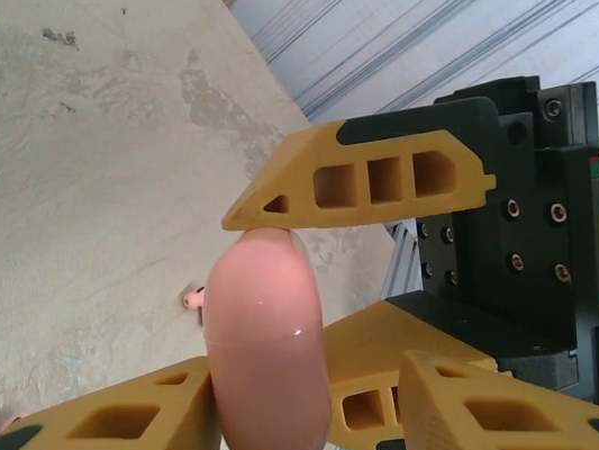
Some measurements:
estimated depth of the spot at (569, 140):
0.113 m
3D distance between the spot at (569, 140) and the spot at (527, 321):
0.052 m
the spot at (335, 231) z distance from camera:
0.583 m
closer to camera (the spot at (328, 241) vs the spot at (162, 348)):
The spot at (162, 348)
